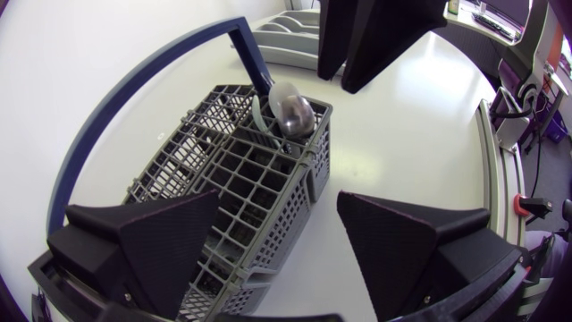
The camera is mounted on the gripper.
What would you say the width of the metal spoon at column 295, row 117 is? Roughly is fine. 28 mm
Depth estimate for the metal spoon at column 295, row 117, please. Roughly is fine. 153 mm
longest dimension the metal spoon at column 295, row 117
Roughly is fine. 48 mm
